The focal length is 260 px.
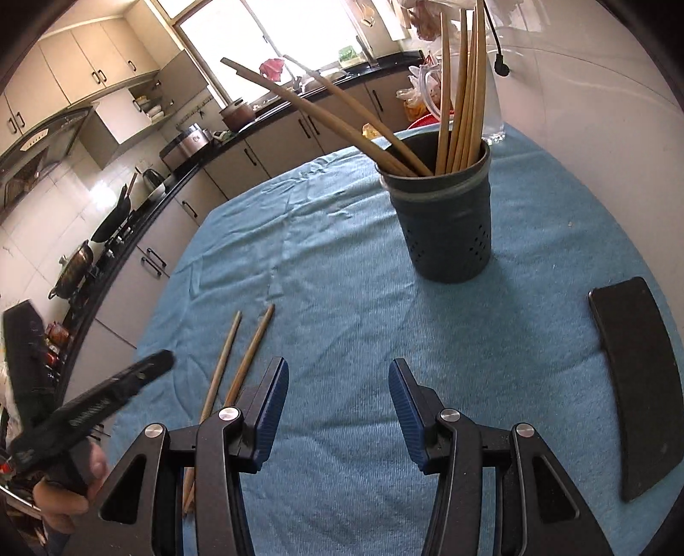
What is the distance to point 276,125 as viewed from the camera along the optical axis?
47.09 inches

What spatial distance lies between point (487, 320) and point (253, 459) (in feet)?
0.572

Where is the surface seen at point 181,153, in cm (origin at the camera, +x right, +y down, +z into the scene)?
(-97.5, -89.3, 125.8)

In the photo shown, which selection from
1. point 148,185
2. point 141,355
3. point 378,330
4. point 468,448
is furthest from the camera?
point 148,185

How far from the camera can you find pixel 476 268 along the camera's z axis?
187 millimetres

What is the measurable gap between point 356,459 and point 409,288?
0.143 metres

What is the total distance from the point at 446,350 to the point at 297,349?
0.125 meters

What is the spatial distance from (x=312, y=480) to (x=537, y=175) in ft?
1.274

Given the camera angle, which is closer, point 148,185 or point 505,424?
point 505,424

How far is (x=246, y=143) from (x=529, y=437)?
5.393 feet

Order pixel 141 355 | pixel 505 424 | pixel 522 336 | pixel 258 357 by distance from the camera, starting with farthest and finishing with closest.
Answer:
pixel 141 355, pixel 258 357, pixel 522 336, pixel 505 424

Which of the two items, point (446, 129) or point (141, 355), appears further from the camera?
point (141, 355)

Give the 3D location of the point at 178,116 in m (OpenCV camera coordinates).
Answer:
(-1.290, -1.463, 1.477)

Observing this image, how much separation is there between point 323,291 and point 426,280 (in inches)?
3.89

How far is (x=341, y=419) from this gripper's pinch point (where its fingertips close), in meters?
0.067

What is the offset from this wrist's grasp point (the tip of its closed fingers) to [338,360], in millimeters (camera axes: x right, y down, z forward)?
(0, 15, 75)

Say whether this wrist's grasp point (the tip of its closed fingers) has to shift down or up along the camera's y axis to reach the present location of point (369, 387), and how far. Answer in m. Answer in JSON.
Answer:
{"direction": "down", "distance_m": 0.029}

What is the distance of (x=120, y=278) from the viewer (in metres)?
0.814

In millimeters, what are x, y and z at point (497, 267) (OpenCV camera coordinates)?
(135, -24, 190)

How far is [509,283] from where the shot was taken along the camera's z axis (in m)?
0.177

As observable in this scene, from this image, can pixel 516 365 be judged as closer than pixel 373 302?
Yes

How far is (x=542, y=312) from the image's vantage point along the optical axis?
0.151m

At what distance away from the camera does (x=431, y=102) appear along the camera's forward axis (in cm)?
31.4

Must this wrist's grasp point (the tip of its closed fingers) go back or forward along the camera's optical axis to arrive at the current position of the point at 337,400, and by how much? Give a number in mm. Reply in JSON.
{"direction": "forward", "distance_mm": 53}

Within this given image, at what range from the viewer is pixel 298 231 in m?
0.346

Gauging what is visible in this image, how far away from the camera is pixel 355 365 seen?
0.639 feet

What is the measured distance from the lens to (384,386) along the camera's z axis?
6.90 inches
